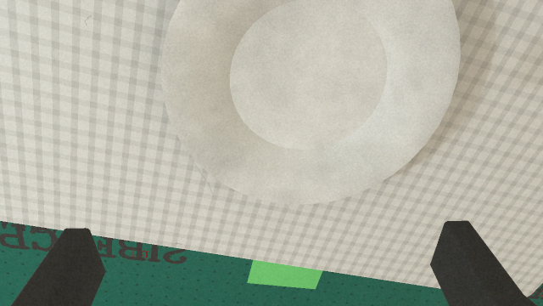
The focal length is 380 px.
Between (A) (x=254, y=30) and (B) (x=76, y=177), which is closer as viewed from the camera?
(A) (x=254, y=30)

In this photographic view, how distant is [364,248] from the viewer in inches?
11.19

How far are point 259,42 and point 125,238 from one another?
167 millimetres

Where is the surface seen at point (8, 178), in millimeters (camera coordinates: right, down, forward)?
(-162, 16, 233)

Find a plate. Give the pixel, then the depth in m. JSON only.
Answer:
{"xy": [308, 90], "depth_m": 0.209}

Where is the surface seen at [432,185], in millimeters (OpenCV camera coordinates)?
(109, 22, 256)

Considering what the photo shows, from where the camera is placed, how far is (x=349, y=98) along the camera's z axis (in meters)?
0.213

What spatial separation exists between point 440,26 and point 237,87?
10.6 cm

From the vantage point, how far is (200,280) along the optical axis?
0.969 feet

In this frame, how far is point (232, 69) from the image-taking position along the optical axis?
20.0cm

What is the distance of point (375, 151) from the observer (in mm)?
225

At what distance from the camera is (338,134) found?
225mm

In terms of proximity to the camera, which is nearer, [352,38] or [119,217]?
[352,38]

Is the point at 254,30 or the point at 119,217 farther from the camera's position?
the point at 119,217

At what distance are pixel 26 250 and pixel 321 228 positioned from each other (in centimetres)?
21.0

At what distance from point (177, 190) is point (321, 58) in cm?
12.4

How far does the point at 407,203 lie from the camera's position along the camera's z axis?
0.862 feet

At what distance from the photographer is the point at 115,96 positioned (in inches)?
8.22
